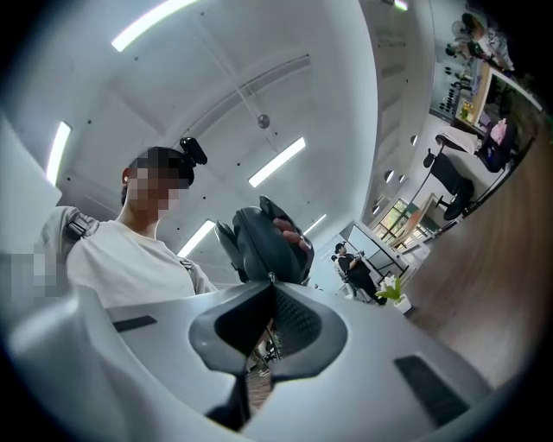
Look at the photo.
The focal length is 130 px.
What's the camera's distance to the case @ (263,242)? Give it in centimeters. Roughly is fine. Roughly 15 centimeters from the viewpoint.
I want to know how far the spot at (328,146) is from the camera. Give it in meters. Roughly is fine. Estimated at 3.28 meters.
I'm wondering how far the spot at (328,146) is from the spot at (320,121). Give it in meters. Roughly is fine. It comes to 0.78 meters.
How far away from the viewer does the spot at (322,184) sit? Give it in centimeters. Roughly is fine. It's roughly 449 centimeters from the lens.
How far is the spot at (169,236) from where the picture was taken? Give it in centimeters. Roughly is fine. 286 centimeters from the camera.
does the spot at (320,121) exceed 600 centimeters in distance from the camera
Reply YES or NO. NO
